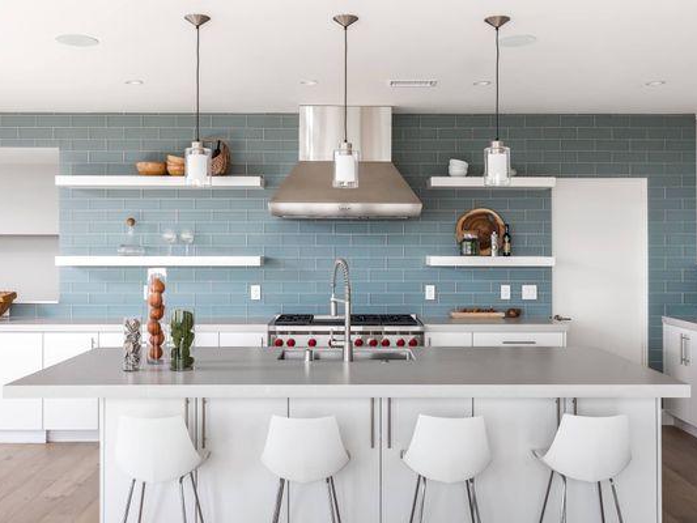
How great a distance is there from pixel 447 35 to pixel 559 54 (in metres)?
0.72

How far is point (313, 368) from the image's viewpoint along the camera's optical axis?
3061 millimetres

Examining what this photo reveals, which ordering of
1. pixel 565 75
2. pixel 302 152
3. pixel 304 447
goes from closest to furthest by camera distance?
1. pixel 304 447
2. pixel 565 75
3. pixel 302 152

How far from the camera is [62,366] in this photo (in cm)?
309

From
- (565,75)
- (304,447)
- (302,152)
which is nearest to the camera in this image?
(304,447)

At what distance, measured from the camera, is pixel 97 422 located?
4.80 metres

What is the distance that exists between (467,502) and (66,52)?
122 inches

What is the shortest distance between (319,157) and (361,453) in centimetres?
265

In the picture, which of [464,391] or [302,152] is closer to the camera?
[464,391]

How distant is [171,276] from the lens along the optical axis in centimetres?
533

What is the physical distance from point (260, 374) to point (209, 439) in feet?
1.17

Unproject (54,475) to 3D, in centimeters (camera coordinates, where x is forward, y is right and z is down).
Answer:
(418, -182, 132)

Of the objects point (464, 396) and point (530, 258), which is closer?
point (464, 396)

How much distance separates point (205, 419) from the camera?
9.54 ft

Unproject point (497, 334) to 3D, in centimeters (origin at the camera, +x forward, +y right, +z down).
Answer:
(480, 105, 51)

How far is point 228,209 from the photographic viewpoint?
532cm

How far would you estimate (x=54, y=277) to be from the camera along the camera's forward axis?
6285 millimetres

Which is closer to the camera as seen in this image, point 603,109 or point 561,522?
point 561,522

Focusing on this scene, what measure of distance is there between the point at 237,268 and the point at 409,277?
1.36 metres

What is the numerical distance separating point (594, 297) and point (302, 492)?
336cm

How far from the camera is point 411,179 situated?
209 inches

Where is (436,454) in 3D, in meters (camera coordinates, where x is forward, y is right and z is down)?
(2.60, 0.33, 0.74)

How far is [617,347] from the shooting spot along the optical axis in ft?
17.7
